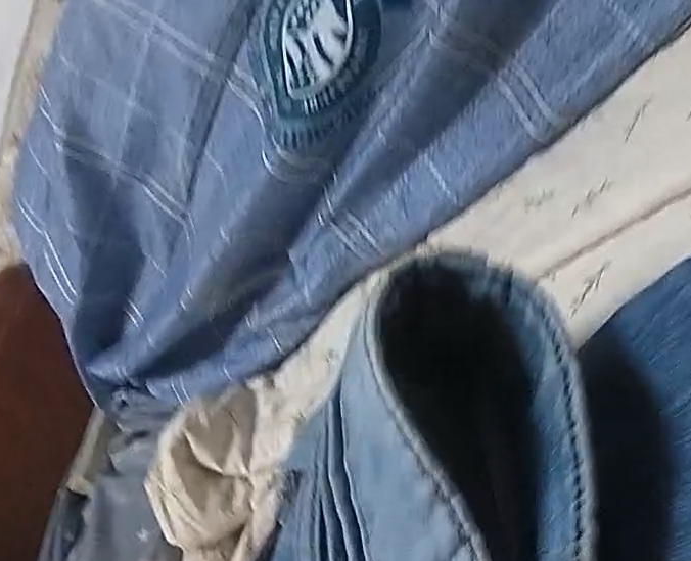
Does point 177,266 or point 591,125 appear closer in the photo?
point 591,125

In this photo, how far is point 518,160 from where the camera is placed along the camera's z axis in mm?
366

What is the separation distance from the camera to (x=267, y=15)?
1.451 ft

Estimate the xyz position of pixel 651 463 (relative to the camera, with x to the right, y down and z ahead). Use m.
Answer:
(0.080, 0.046, 0.145)

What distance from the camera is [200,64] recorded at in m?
0.486

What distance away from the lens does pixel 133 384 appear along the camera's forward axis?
28.28 inches

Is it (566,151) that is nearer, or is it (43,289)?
(566,151)

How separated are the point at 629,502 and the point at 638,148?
7.22 inches

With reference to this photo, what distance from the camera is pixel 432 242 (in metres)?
0.426

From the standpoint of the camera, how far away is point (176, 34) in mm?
481

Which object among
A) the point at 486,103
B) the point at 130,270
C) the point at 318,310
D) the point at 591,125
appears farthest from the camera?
the point at 130,270

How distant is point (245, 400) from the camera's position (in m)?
0.579

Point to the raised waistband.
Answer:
[474, 385]

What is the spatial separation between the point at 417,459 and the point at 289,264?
36.2 centimetres

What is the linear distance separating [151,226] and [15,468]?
59.0 centimetres

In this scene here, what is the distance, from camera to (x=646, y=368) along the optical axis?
15.8 cm

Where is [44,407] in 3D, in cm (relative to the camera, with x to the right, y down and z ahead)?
(-54.2, 18.8, 101.7)

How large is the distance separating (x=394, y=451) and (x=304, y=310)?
0.371 meters
